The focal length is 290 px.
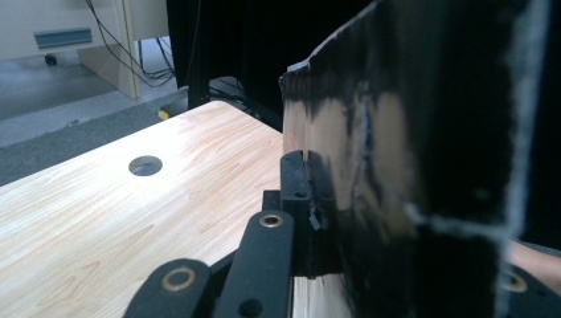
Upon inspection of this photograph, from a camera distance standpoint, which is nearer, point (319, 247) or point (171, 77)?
point (319, 247)

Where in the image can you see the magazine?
(412, 199)

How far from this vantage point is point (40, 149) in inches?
48.35

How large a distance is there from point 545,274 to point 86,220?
0.526m

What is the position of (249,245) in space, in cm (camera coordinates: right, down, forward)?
(-0.7, 2.0, 6.6)

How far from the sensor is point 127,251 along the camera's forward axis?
34.6 centimetres

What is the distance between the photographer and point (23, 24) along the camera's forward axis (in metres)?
1.109

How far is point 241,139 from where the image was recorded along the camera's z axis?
0.561m

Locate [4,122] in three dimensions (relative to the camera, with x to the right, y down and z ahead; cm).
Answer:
(-126.4, -16.7, 130.5)

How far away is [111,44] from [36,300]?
57.84 inches

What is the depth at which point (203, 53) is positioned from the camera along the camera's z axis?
57.42 inches

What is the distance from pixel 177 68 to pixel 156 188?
4.018 ft

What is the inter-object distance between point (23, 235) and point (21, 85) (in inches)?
66.97

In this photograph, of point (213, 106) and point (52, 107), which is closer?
point (213, 106)

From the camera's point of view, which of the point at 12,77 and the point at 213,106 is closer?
the point at 213,106

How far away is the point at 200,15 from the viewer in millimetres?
1326

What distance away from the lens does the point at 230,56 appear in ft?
5.393

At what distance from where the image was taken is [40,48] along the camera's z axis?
46.95 inches
